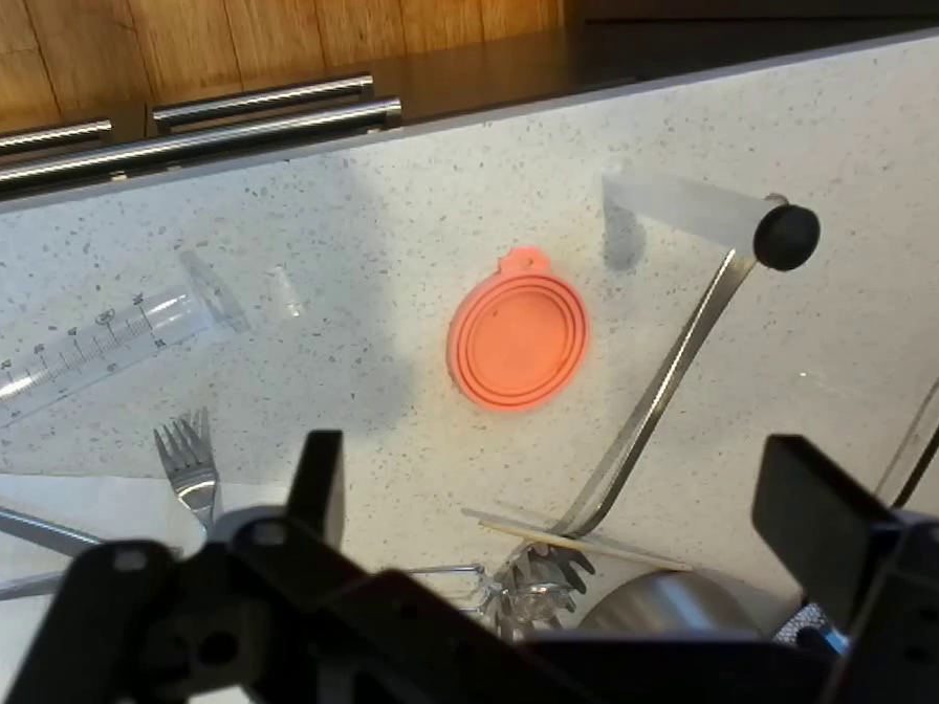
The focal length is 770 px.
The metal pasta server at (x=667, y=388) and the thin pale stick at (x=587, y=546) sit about 0.125 metres from each other.
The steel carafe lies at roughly 0.589 metres from the camera.
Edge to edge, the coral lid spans 0.093 metres.
